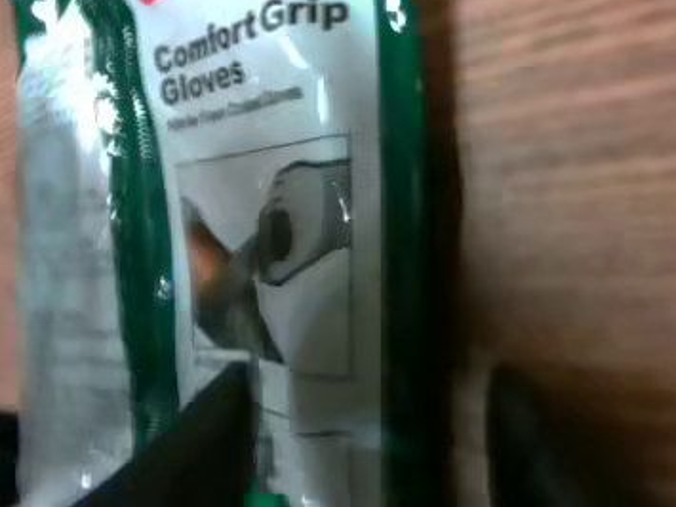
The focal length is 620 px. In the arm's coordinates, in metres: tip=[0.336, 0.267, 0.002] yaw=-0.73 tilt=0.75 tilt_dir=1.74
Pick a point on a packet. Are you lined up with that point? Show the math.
Packet: pixel (221, 81)
Going straight down, the gripper lands at: (377, 389)
Error right in the image ≈ -0.030 m
Error up in the image ≈ 0.051 m
Image right, in the arm's axes = (cos(yaw), sin(yaw)) = (cos(-0.73), sin(-0.73)) = (0.745, -0.667)
Image up, in the arm's axes = (-sin(yaw), cos(yaw)) = (0.667, 0.745)
Move = error right · image right + error up · image up = -0.030 · (0.745, -0.667) + 0.051 · (0.667, 0.745) = (0.012, 0.058) m
New position = tip + move = (0.336, 0.267) + (0.012, 0.058) = (0.348, 0.325) m
Length of the move = √(0.012² + 0.058²) = 0.059 m
Lined up (within 0.02 m)? 0.059 ≥ 0.02, so no
